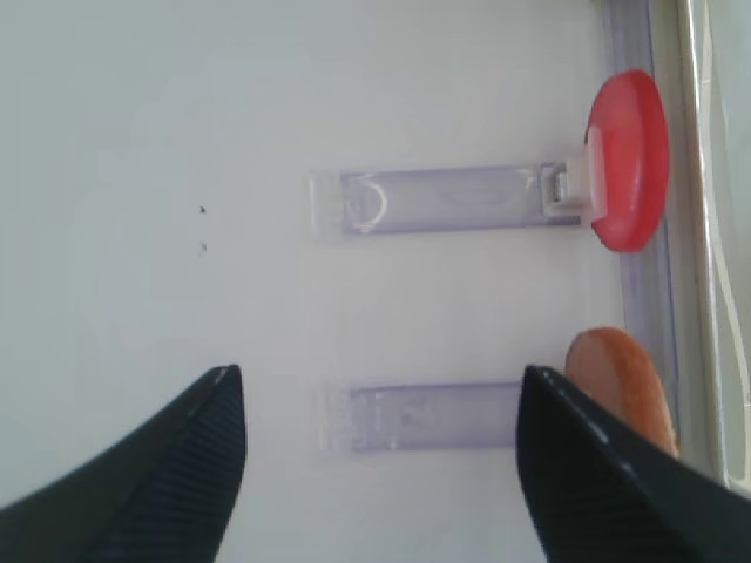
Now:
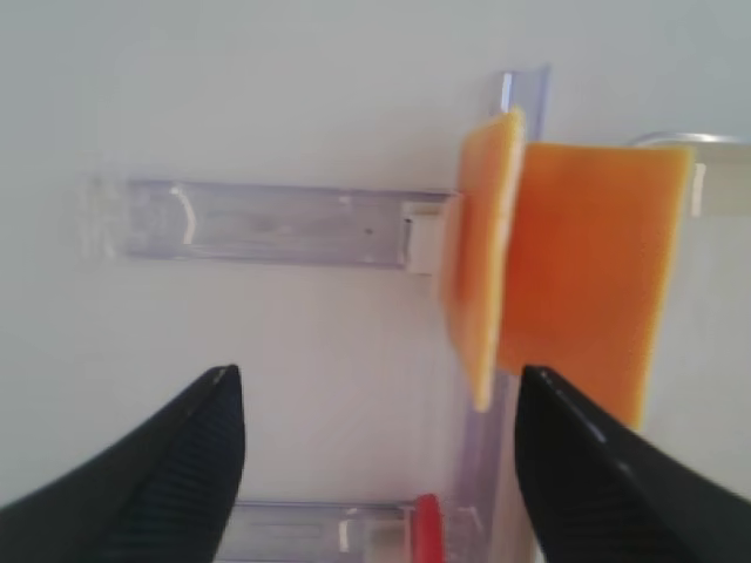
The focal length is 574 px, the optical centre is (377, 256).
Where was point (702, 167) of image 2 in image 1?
out of view
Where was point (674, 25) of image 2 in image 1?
out of view
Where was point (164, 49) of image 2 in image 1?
out of view
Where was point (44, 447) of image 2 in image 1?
[247, 137]
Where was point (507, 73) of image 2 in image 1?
out of view
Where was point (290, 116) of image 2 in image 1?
out of view
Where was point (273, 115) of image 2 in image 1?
out of view
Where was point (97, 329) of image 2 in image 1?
[292, 33]
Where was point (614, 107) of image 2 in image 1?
out of view
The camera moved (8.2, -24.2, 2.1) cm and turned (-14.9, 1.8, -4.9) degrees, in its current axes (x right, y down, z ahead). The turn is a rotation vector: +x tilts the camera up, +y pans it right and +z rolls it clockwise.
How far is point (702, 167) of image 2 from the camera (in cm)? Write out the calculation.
In image 1: out of view, so can't triangulate
Estimated depth ≈ 24.7 cm
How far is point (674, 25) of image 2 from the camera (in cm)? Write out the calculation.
In image 1: out of view, so can't triangulate
Estimated depth ≈ 23.5 cm
